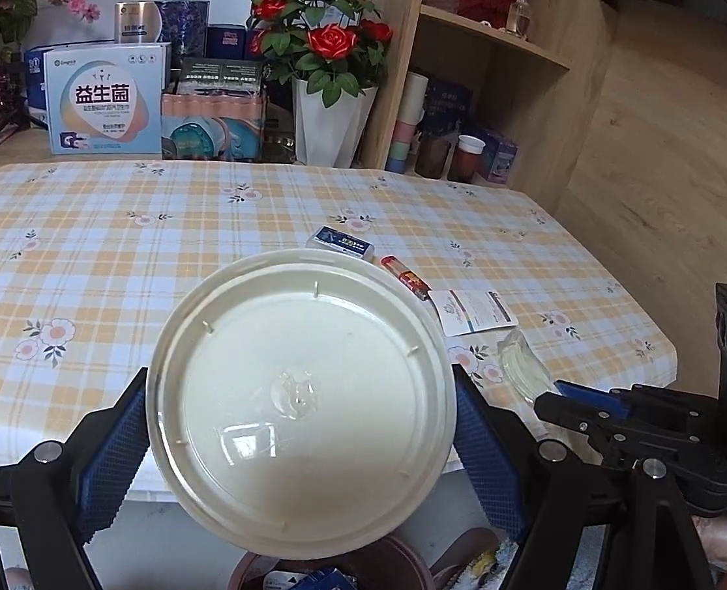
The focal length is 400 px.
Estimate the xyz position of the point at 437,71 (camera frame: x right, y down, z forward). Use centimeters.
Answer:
(23.0, -62.0, 100.0)

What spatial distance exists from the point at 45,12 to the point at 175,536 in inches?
50.93

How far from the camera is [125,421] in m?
0.085

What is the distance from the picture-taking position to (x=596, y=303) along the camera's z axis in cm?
60.3

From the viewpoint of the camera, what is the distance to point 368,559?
1.738 ft

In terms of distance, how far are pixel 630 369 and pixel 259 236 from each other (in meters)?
0.571

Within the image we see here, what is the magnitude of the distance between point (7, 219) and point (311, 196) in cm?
49.5

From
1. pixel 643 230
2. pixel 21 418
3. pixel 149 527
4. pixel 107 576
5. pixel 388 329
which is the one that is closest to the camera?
pixel 388 329

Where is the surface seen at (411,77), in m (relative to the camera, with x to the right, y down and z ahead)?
(0.112, -0.433, 0.725)

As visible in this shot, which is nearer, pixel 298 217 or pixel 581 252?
pixel 298 217

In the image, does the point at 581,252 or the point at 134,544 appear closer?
the point at 134,544

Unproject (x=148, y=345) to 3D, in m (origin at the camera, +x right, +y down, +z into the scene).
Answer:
(-0.199, 0.051, 0.338)

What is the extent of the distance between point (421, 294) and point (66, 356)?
0.401m

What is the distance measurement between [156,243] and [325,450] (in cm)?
43.5

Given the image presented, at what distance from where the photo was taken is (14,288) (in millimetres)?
326

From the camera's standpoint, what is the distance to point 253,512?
10.4cm

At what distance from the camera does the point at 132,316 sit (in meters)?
0.357

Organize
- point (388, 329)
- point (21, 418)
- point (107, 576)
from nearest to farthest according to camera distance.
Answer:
1. point (388, 329)
2. point (21, 418)
3. point (107, 576)

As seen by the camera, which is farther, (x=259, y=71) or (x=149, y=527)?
(x=259, y=71)

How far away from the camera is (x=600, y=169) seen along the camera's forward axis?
83.5 centimetres

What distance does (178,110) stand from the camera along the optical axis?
2.026 feet

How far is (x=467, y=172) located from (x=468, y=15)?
1.307ft

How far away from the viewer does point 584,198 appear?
89.5 centimetres
